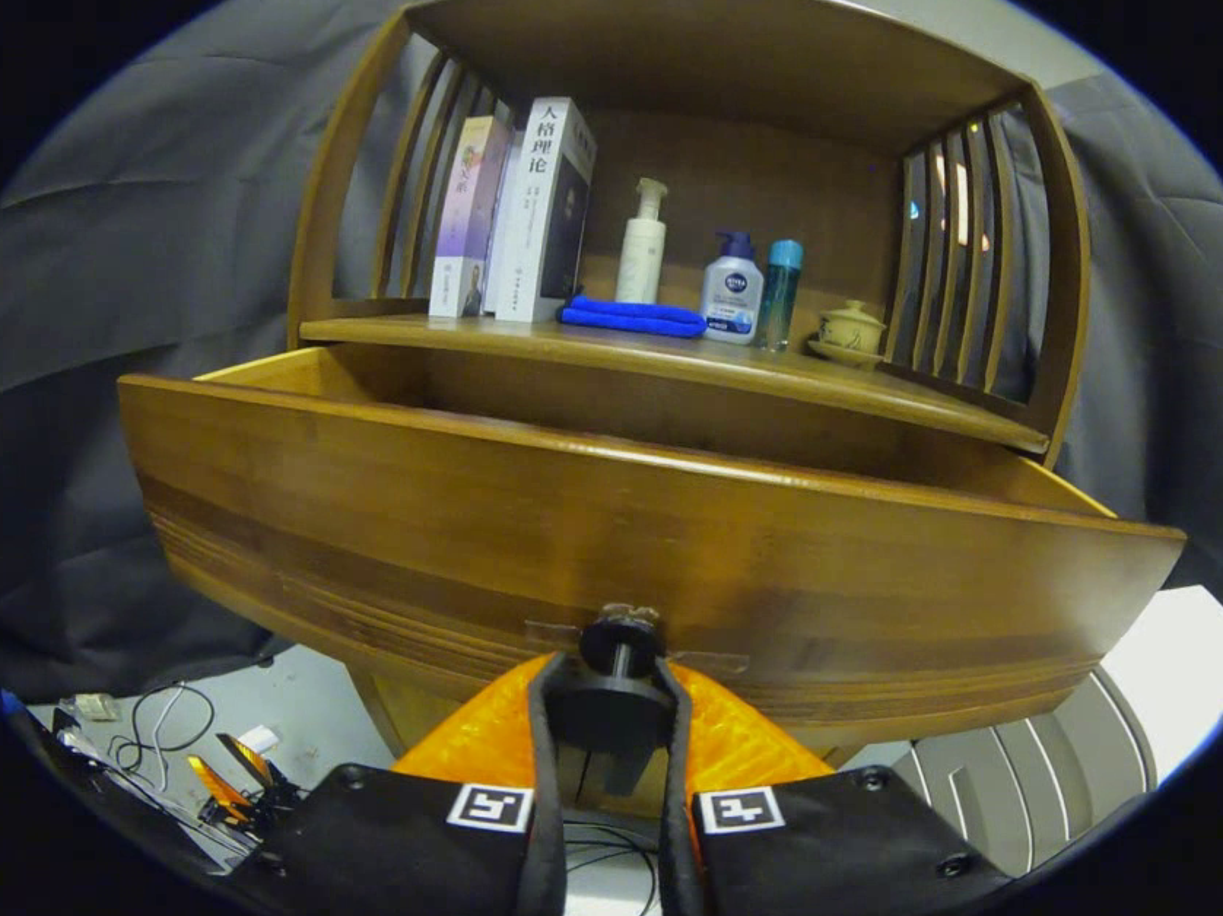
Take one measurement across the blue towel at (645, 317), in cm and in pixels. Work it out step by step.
Real size ≈ 13.3 cm
Edge pixels: (564, 308), (705, 325)
Size in the image = √((705 − 564)² + (325 − 308)²) = 142 px
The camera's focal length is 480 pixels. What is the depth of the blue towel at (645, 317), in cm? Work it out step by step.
Depth = focal length × real size / size in the image = 480 × 13.3 / 142 = 45.0 cm
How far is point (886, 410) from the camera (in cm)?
24.8
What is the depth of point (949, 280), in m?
0.367
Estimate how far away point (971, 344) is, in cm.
34.4
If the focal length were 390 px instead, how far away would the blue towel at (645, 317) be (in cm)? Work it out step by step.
Depth = focal length × real size / size in the image = 390 × 13.3 / 142 = 36.5 cm
